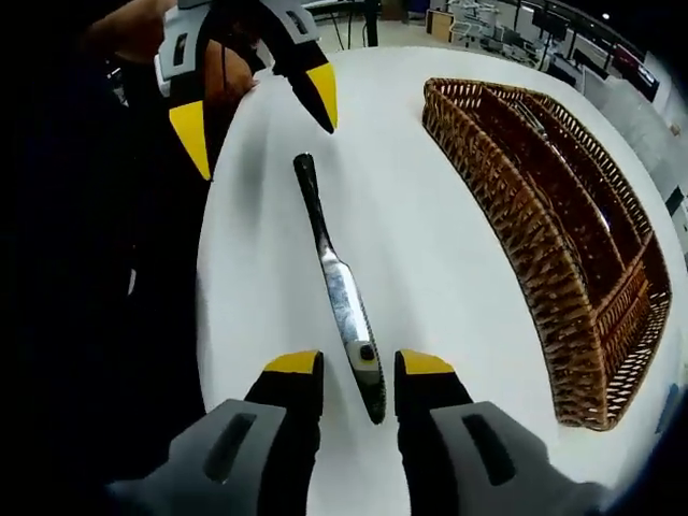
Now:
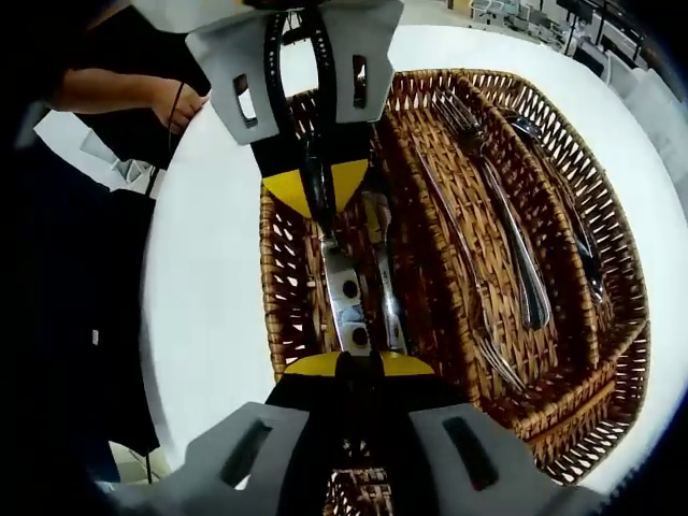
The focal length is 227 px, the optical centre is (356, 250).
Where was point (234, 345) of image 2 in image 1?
[431, 283]
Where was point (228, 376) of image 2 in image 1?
[427, 327]
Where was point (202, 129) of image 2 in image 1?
[270, 101]
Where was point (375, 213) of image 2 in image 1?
hidden
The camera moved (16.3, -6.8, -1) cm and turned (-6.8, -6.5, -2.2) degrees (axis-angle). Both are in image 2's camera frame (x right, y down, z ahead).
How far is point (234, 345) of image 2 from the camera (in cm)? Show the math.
Match in image 1: (431, 283)
Lens distortion: too large to triangulate
Depth by eye ≈ 15.1 cm
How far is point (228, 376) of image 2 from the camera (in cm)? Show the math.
Match in image 1: (427, 327)
Lens distortion: too large to triangulate
Depth by eye ≈ 14.2 cm
